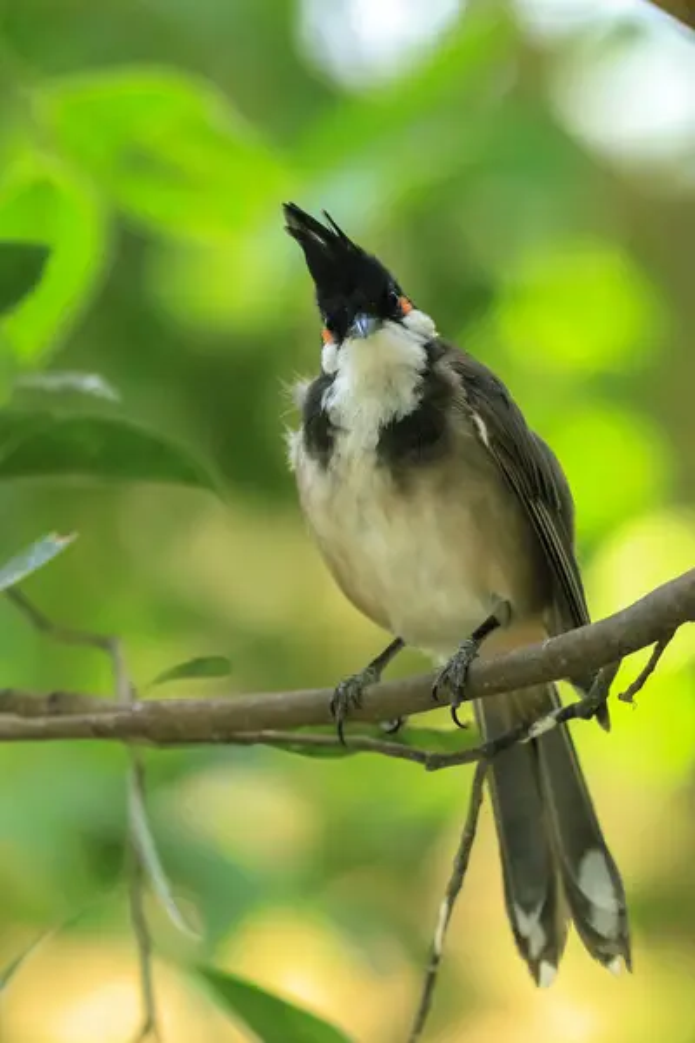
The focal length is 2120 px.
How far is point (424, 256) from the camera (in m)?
0.578
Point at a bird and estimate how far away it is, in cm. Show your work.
Position in the image: (457, 565)
Opposite edges: (325, 218), (610, 969)
Span in pixels = sqrt((610 - 325)^2 + (969 - 218)^2) = 803 px
Real span ≈ 18.5 cm
Depth = focal length * real span / span in pixels = 2120 * 18.5 / 803 = 48.8 cm
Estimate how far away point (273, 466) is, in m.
0.606
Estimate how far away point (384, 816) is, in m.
0.581
